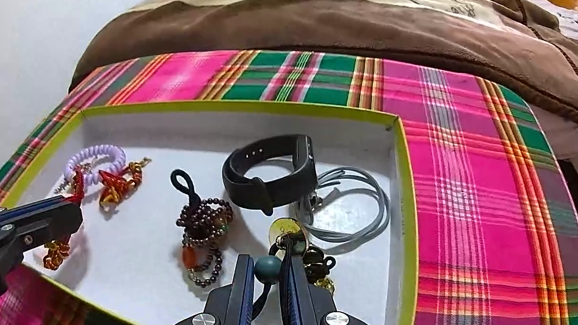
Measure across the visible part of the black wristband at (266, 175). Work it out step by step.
True size ≈ 4.7 cm
Endpoints: (227, 192), (313, 157)
Size in pixels = √((313 - 227)² + (192 - 157)²) = 93 px
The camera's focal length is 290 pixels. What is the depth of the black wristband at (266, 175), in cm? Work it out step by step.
Distance from the camera = focal length · true size / size in pixels = 290 · 4.7 / 93 = 14.7 cm
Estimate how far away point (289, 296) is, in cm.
10.0
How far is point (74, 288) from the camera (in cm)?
14.7
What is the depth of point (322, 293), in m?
0.096
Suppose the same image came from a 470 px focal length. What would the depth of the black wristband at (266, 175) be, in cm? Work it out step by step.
Distance from the camera = focal length · true size / size in pixels = 470 · 4.7 / 93 = 23.8 cm
